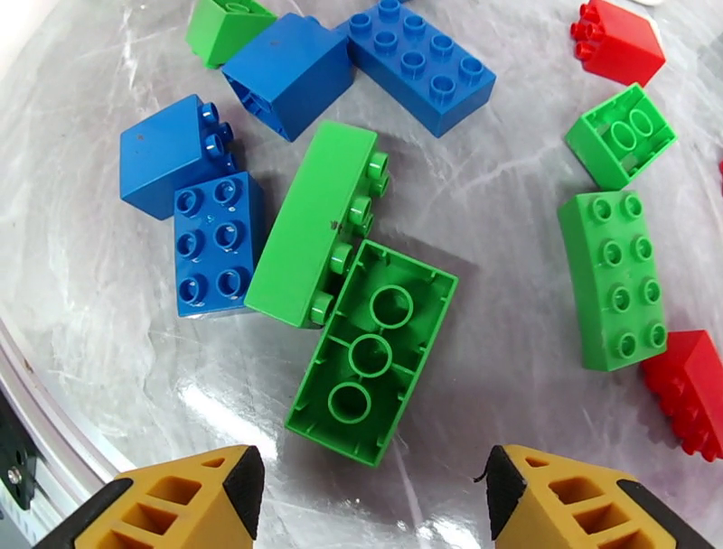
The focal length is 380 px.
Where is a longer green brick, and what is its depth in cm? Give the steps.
Location: (312, 229)
Edge pixels: (281, 321), (364, 129)
Size in the image = √((364 − 281)² + (321 − 129)²) = 209 px
True size ≈ 6.3 cm
Distance = focal length × true size ÷ size in the image = 380 × 6.3 ÷ 209 = 11.5 cm
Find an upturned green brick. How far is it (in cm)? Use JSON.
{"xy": [371, 367], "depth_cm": 11.0}
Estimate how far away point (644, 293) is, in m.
0.108
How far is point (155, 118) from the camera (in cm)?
12.0
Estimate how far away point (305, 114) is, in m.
0.140
